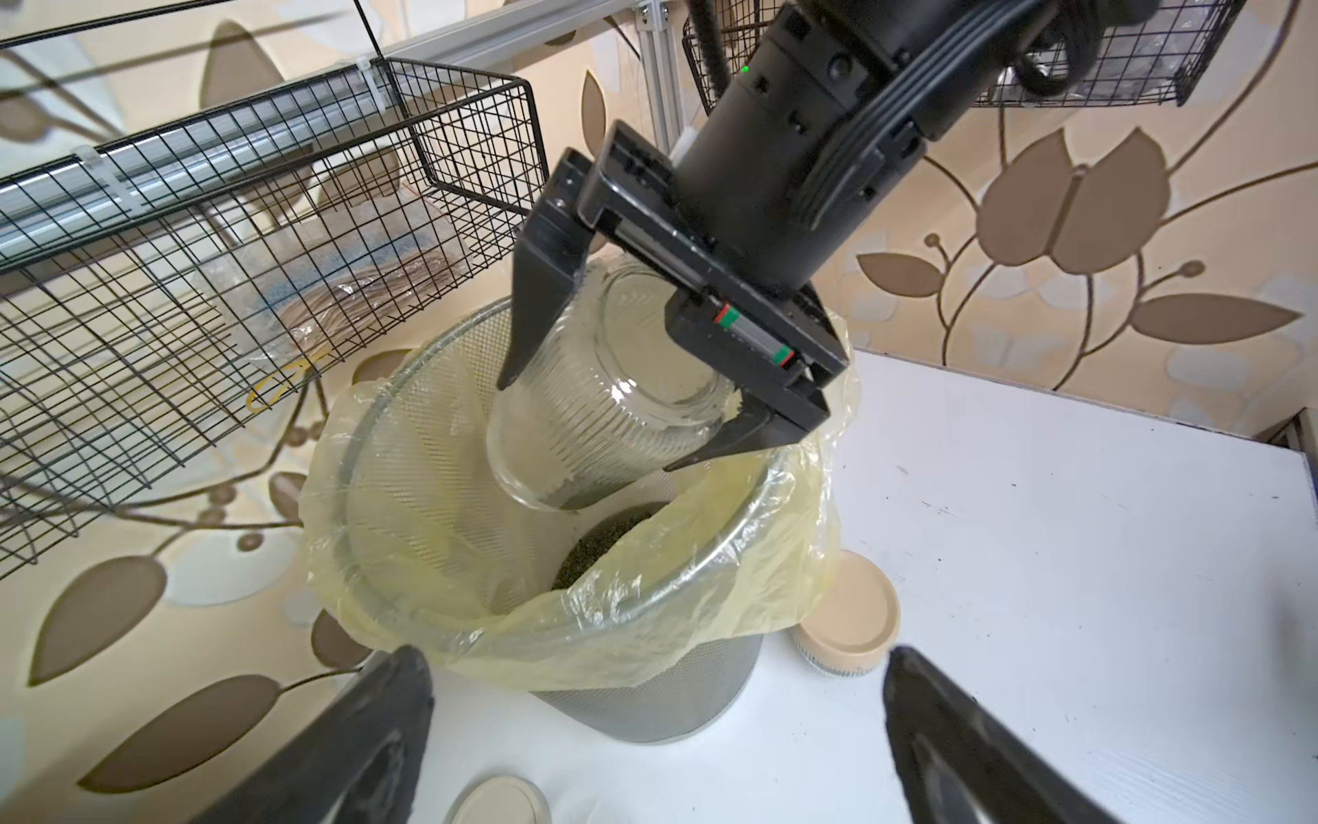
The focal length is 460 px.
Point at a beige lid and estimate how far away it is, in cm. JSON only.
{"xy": [844, 636], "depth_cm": 33.6}
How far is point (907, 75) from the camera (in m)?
0.119
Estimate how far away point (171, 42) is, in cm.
27.7
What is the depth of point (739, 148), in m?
0.142
